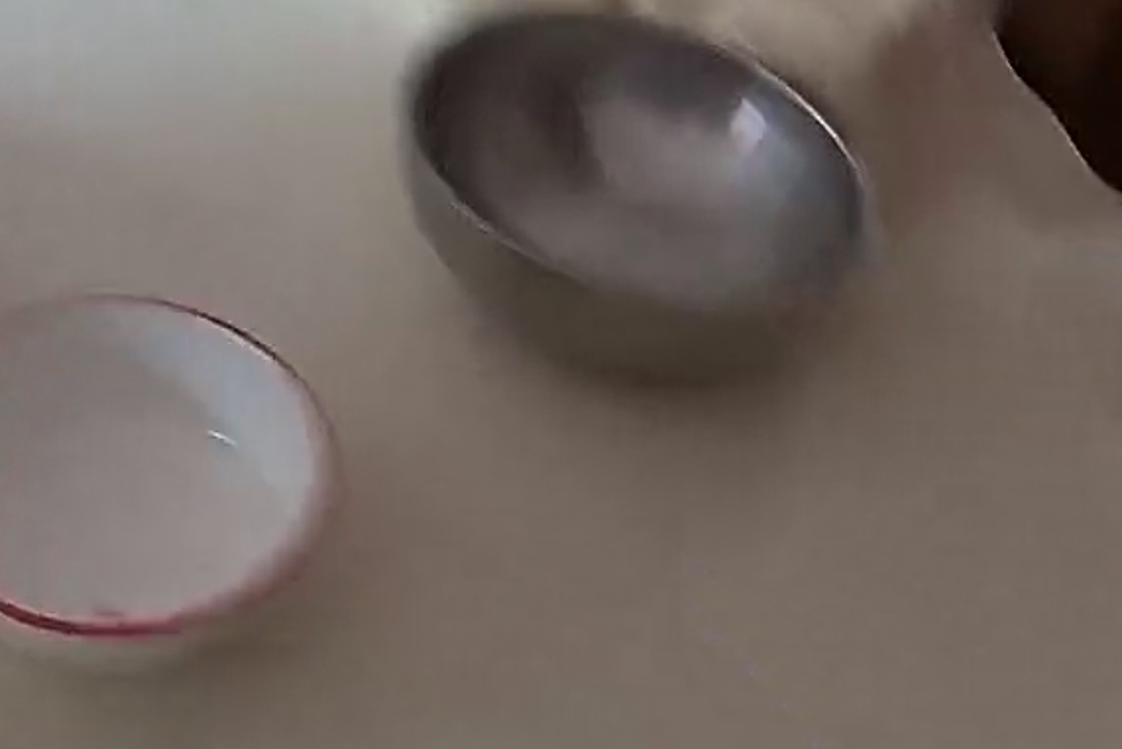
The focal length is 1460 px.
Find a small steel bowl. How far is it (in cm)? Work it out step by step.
Location: (637, 197)
Opposite edges: (408, 124), (848, 271)
Size in pixels = √((848 − 408)² + (271 − 124)²) = 464 px
Real size ≈ 11.6 cm
Distance = focal length × real size / size in pixels = 1460 × 11.6 / 464 = 36.5 cm
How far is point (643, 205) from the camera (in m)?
0.383
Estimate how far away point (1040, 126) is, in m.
0.496
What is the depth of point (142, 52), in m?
0.435
